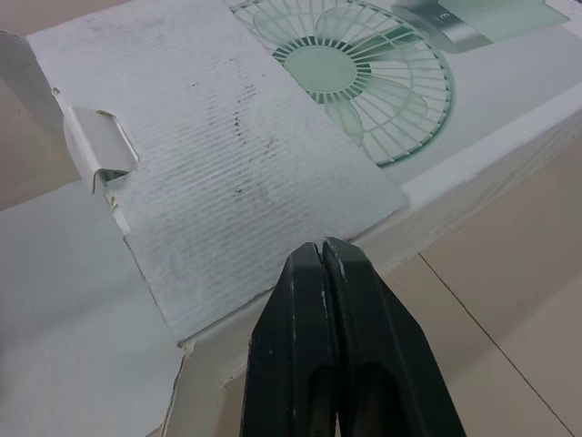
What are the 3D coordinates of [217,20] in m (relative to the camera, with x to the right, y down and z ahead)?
(-0.033, -0.088, 0.157)

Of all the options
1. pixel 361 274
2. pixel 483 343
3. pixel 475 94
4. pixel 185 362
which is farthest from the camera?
pixel 483 343

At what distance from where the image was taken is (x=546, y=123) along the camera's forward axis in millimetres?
140

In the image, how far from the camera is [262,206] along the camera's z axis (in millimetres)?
111

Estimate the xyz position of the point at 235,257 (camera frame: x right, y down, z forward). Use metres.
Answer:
(-0.016, 0.010, 0.102)

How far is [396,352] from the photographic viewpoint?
6.1 cm

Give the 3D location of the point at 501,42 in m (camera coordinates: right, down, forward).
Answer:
(0.096, -0.081, 0.162)

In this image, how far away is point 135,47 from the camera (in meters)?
0.145

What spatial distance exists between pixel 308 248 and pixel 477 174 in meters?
0.075

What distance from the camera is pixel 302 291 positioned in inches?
2.88

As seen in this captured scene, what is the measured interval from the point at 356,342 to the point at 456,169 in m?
0.086

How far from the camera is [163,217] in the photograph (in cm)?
10.7

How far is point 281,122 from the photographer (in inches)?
5.10

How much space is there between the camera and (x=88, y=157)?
11.4 centimetres

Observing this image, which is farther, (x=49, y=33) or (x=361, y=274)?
(x=49, y=33)

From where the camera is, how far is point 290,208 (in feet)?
0.365

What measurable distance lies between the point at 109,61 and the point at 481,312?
221mm

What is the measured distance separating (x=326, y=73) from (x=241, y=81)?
0.034 meters

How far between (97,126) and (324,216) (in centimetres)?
8.4

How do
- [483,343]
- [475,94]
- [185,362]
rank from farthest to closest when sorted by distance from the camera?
[483,343]
[475,94]
[185,362]

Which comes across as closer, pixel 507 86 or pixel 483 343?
pixel 507 86

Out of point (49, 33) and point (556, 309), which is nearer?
point (49, 33)
